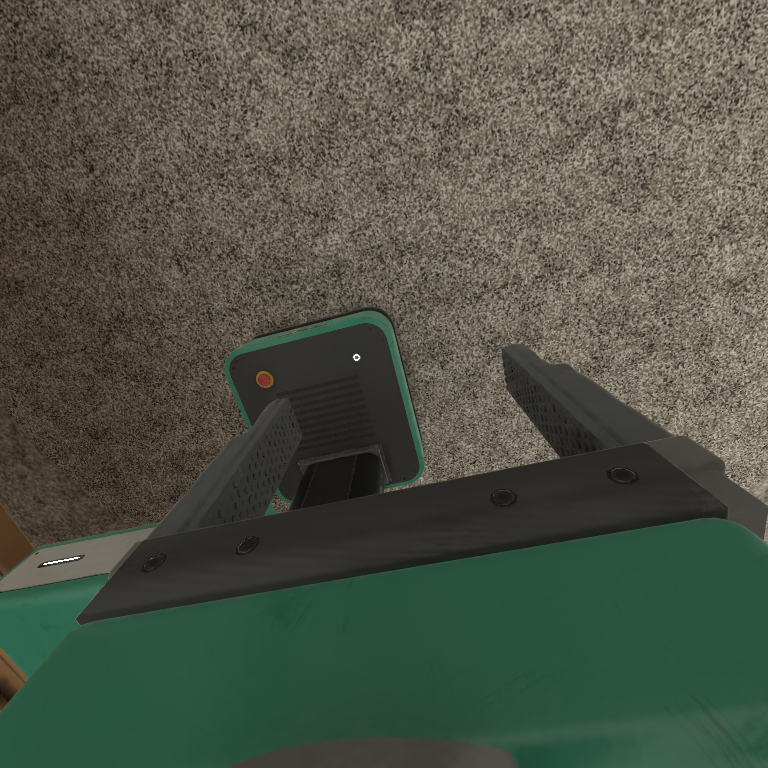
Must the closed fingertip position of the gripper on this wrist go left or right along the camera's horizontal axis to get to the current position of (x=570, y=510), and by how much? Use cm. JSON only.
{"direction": "right", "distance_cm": 2.4}

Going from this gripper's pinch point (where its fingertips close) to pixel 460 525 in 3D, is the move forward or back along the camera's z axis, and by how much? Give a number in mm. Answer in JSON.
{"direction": "back", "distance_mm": 124}

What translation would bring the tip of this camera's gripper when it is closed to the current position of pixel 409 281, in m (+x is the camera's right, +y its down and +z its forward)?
(0.072, -0.322, 0.920)

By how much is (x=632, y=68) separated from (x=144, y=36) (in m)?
1.246

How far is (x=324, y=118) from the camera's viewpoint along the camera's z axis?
0.965 metres

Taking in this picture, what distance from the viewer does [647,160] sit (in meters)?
0.971

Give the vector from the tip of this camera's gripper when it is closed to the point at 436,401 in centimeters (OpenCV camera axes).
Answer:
(17.6, 5.6, 105.7)

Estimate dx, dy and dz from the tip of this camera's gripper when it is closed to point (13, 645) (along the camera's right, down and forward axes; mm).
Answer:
(-378, 257, 173)

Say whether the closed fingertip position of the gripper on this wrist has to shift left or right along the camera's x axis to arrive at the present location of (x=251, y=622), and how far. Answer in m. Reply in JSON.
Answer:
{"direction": "left", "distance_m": 0.026}

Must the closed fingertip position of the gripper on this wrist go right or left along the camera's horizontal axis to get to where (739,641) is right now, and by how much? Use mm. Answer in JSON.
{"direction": "right", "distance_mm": 30}

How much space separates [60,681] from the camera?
53 millimetres

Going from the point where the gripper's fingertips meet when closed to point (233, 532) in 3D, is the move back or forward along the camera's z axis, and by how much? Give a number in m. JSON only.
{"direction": "back", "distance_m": 0.110}

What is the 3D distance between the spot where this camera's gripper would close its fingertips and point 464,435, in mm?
1149

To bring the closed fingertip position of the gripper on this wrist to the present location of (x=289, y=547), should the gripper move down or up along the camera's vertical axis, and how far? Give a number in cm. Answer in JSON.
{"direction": "down", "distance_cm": 2.6}

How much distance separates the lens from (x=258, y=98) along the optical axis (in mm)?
955

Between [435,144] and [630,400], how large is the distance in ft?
3.354

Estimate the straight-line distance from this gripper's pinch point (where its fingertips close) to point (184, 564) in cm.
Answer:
12.7

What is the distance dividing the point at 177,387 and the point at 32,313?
509 mm

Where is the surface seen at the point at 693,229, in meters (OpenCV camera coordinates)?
(0.887, -0.443, 1.025)

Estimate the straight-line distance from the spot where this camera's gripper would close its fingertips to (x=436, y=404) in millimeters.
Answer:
1078
